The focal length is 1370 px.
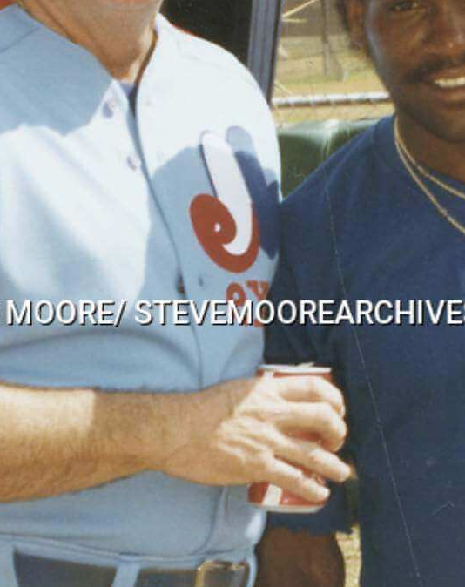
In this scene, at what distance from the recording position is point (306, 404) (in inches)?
79.1

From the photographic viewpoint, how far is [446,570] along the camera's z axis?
210 centimetres

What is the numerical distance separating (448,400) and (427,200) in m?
0.32

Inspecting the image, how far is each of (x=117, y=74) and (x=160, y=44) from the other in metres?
0.13

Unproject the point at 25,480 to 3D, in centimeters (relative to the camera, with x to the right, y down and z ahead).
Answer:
(-29, 26, 192)

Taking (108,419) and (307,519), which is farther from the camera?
(307,519)

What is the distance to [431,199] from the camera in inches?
85.4

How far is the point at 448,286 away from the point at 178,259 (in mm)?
417

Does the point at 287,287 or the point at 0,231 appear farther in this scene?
the point at 287,287

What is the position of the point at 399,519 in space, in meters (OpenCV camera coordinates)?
(0.26, 0.35, 2.15)

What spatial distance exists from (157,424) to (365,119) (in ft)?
22.7

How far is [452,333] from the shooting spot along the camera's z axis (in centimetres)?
209

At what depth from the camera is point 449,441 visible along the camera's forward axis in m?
2.08

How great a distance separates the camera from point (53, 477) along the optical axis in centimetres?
193

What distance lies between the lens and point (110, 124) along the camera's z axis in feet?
7.05

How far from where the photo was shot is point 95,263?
201cm

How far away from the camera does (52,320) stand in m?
1.97

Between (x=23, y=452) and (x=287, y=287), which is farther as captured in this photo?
(x=287, y=287)

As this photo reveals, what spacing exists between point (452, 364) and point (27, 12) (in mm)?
872

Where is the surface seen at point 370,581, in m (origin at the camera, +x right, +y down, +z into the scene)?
(0.23, 0.48, 2.28)

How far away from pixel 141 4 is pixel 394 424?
779 mm
